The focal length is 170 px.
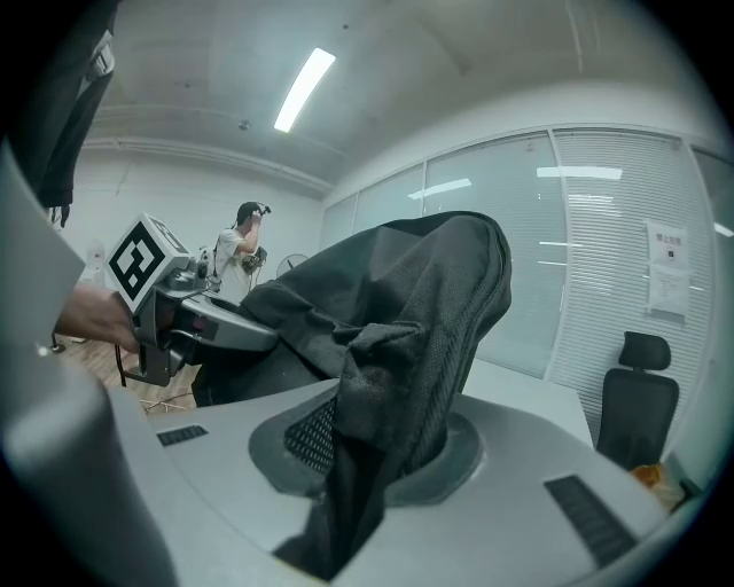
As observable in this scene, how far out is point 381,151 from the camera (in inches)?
72.08

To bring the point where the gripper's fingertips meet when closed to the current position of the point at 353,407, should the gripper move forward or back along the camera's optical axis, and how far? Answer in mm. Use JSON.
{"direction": "back", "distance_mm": 26}

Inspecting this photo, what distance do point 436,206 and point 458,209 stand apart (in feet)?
0.655

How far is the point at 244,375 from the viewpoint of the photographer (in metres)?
0.137

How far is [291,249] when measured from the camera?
9.038 ft

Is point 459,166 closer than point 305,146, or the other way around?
point 459,166

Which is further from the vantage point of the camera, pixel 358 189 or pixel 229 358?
pixel 358 189

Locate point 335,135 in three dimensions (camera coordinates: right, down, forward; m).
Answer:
(-0.502, -2.383, 2.067)

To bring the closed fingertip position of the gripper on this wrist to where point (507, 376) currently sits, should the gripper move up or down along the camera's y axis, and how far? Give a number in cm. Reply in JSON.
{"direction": "down", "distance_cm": 41.1}

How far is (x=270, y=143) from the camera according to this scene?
2.053m

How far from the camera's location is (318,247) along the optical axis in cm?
297.0

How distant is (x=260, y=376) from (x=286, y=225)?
3100mm

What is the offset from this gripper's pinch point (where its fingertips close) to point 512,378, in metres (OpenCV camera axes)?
(0.786, 0.413, 0.620)

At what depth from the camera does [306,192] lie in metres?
2.781

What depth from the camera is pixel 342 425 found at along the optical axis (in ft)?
0.263

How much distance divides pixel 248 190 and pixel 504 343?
3727mm

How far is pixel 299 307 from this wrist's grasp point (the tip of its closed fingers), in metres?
0.088

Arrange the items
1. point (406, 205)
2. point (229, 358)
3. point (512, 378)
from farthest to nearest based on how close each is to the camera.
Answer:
point (406, 205)
point (512, 378)
point (229, 358)

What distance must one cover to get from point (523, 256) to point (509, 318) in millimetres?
379

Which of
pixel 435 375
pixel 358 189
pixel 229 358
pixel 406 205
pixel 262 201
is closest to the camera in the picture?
pixel 435 375

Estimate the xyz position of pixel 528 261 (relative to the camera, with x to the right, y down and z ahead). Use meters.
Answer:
(0.931, -0.183, 0.795)

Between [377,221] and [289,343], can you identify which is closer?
[289,343]

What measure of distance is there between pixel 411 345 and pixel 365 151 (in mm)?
2865

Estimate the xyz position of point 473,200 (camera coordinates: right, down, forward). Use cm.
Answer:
(75.6, -67.7, 105.9)

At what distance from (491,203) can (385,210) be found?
1.056 meters

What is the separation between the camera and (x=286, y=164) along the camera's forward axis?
2.340 m

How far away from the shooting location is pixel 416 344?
3.24 inches
